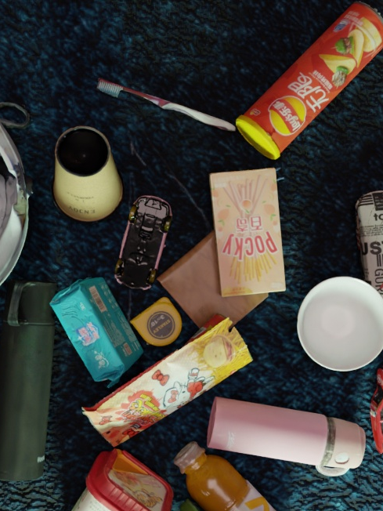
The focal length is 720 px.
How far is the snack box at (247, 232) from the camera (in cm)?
91.2
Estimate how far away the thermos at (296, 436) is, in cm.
92.9
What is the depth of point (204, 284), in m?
0.926
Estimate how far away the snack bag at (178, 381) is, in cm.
88.9
